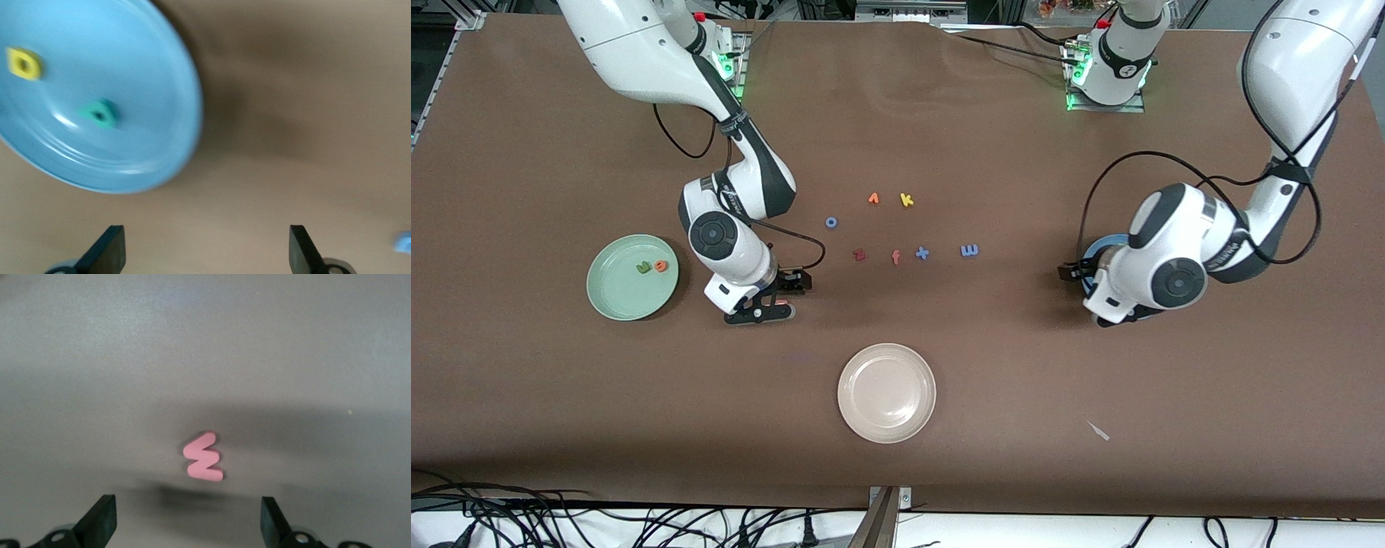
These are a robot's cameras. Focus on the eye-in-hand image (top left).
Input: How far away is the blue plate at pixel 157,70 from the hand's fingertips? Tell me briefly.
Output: Right now, the blue plate at pixel 157,70 is 128 mm from the gripper tips.
